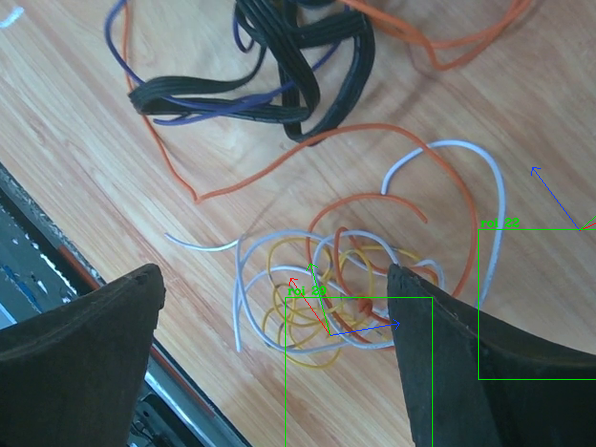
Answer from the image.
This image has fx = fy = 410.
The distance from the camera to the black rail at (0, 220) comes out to 33 cm.
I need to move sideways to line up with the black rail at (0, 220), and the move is 23 cm to the left.
